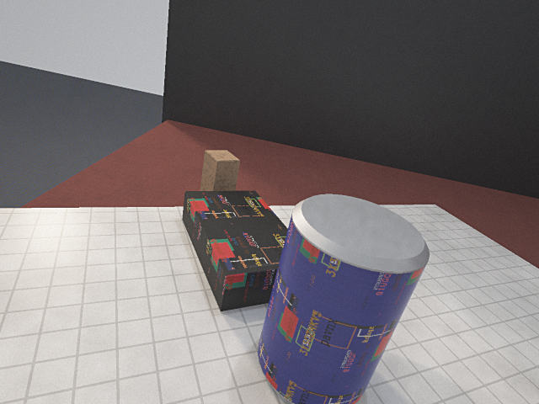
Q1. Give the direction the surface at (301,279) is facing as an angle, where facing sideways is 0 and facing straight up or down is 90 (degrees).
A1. 0

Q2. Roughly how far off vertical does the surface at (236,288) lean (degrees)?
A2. 0

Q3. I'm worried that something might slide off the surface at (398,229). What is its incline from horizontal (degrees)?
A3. 0

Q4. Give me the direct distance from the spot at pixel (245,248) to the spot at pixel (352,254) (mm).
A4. 134

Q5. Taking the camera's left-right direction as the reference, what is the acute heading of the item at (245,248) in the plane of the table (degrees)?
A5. 65

